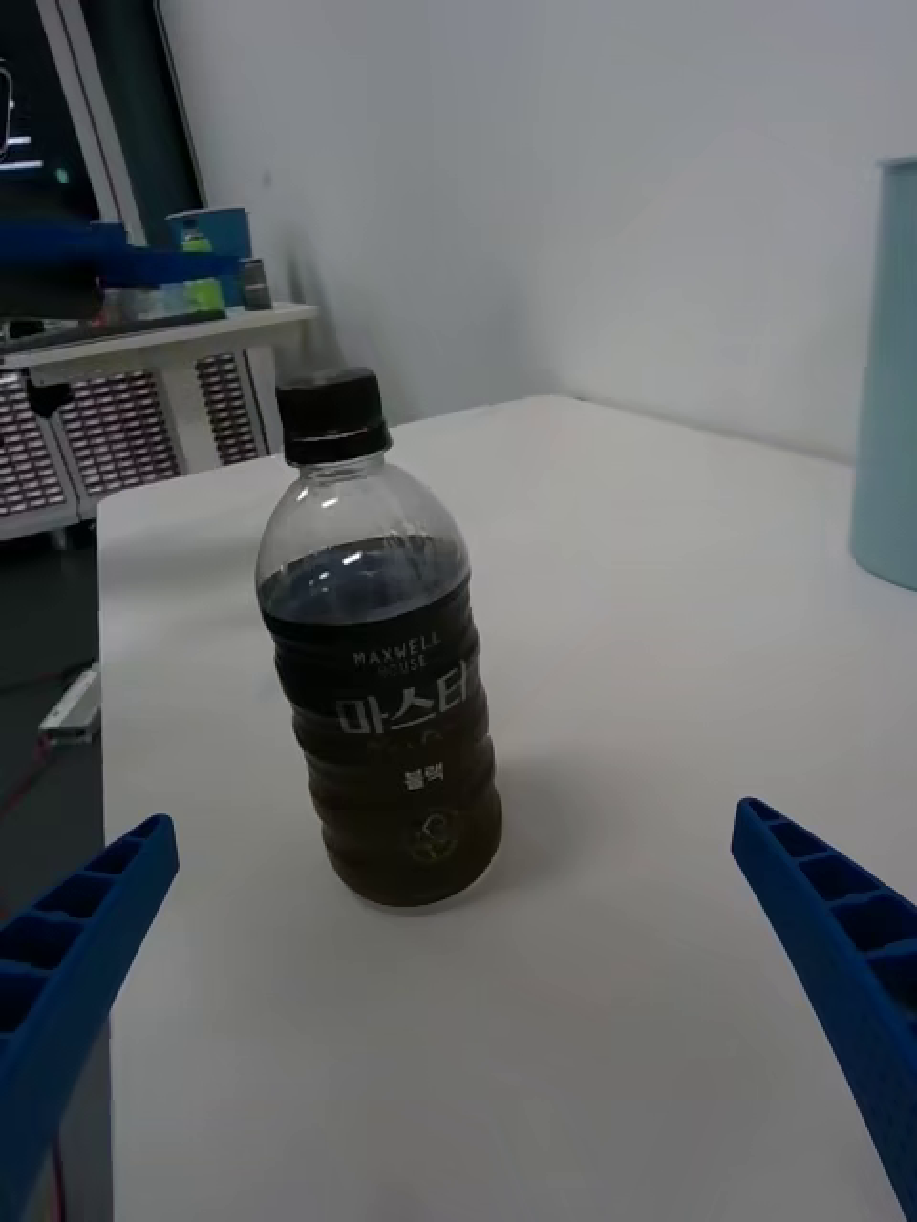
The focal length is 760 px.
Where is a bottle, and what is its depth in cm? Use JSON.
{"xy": [363, 596], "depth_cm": 21.5}
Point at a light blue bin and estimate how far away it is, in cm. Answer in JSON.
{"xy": [883, 531], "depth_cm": 44.2}
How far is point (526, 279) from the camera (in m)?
1.02
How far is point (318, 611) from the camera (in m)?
0.22
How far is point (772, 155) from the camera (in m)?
0.62
